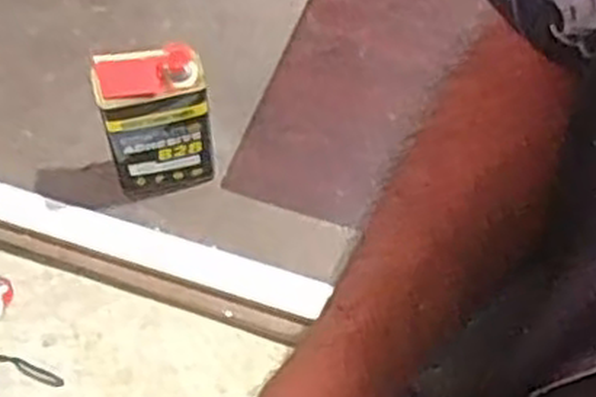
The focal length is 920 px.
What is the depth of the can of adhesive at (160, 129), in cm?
151.9
